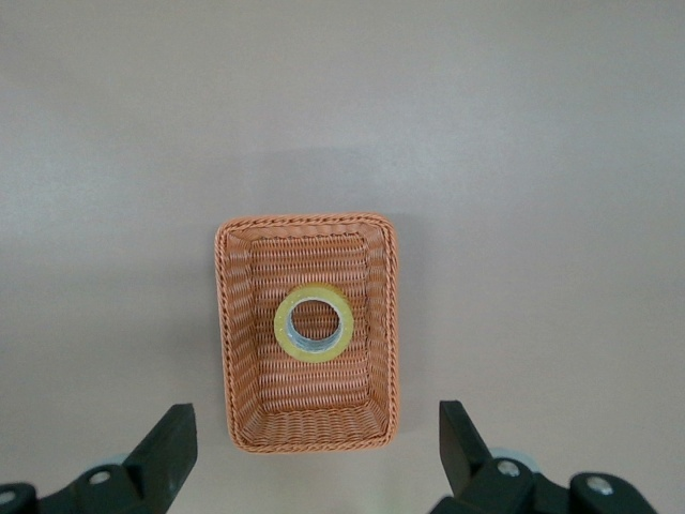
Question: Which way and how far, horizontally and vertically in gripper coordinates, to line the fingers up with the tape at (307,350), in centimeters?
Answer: 3.9 cm left, then 12.1 cm down

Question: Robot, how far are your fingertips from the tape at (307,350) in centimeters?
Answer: Approximately 43.7 cm

